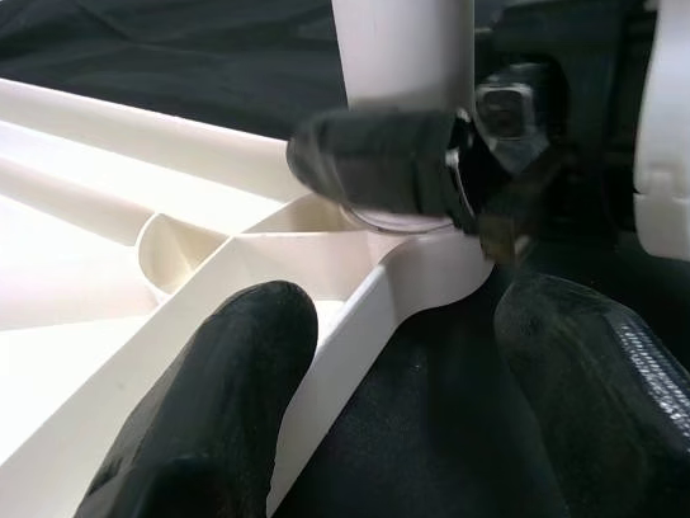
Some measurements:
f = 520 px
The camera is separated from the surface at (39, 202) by 0.210m.
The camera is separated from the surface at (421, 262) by 0.142m.
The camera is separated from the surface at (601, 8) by 0.089m.
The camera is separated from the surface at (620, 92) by 0.090m.
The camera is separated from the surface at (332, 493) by 0.127m.
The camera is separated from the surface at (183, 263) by 0.167m.
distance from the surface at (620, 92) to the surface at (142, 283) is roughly 0.132m
